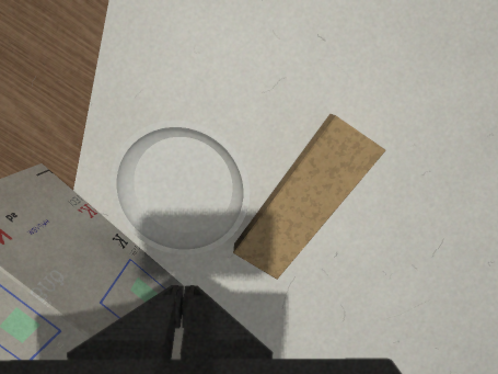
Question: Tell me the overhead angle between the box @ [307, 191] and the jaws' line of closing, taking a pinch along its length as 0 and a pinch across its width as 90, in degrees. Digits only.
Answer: 60

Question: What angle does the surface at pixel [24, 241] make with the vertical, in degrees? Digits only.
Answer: 0

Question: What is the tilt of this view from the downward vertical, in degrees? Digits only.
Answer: 18

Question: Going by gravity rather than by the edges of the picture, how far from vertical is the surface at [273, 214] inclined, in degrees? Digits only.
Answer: 89

